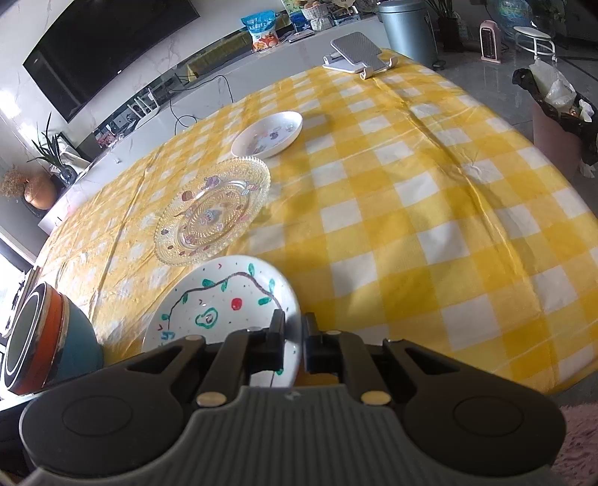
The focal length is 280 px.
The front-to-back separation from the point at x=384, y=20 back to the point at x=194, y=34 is 23.0 cm.
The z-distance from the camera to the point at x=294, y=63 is 121.8 cm.
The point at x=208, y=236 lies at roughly 25.7 cm from the camera.
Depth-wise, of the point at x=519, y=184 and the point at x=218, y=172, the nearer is the point at x=519, y=184.
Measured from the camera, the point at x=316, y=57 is 119.9 cm away.
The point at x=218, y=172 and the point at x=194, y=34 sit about 153.7 cm from each other.
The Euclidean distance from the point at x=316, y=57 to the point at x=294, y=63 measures 11.9 cm.
